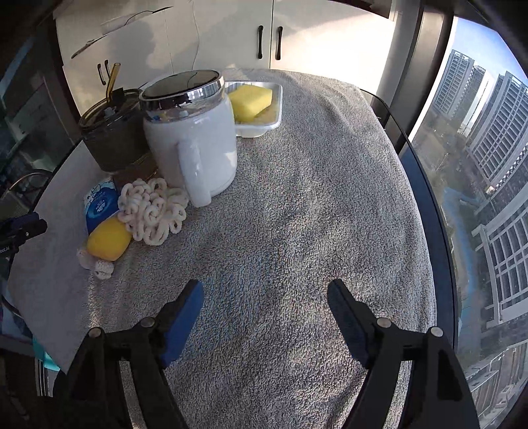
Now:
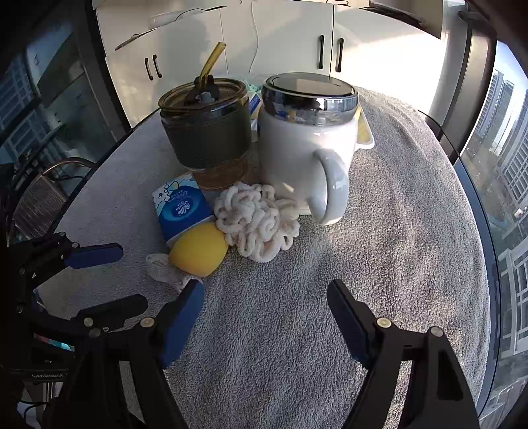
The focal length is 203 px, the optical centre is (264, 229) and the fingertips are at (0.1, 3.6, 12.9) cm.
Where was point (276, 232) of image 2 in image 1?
[161, 217]
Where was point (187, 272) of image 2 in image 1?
[101, 258]
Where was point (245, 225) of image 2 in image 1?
[135, 214]
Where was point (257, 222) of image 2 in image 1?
[143, 211]
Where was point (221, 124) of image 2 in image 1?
[120, 133]
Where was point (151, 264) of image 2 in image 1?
[79, 255]
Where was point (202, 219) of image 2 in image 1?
[112, 214]
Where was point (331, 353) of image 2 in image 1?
[214, 327]
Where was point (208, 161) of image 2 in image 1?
[118, 165]
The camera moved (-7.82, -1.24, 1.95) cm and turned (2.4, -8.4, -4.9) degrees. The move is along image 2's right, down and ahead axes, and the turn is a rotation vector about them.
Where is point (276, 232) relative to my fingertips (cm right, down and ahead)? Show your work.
Same point in image 1: (161, 217)
Lens distortion: too large to triangulate
Estimated depth ≈ 16.4 cm
Right of the camera = (x - centre x) · depth / focal length = (276 - 264) · 16.4 / 203 = 1.0 cm
Down from the camera = (y - centre y) · depth / focal length = (232 - 229) · 16.4 / 203 = 0.2 cm
Offset = (right, down, depth) - fingertips = (1.0, 0.2, 16.4) - (0.1, 3.6, 12.9) = (0.9, -3.4, 3.5) cm
Between the fingers? no
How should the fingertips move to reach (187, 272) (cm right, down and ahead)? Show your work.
Same point in image 1: (101, 258)
Lens distortion: too large to triangulate
Estimated depth ≈ 14.4 cm
Right of the camera ≈ -5.9 cm
Down from the camera ≈ 3.2 cm
Offset = (right, down, depth) - fingertips = (-5.9, 3.2, 14.4) - (0.1, 3.6, 12.9) = (-6.0, -0.4, 1.5) cm
Between the fingers? no
